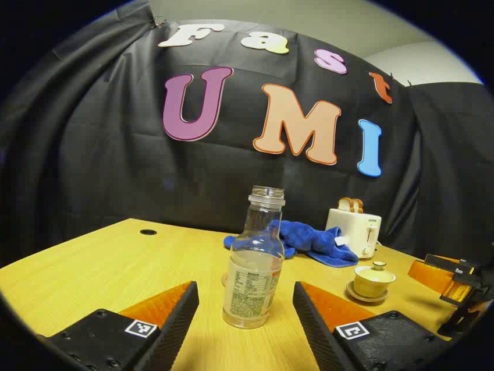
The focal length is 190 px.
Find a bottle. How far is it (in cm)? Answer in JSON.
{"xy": [257, 248], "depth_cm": 17.0}
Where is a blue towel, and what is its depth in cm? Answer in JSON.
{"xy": [311, 240], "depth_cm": 48.4}
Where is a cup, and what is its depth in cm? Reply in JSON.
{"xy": [373, 278], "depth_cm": 24.0}
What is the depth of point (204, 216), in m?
0.63
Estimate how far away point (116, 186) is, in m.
0.55
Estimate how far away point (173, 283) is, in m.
0.27
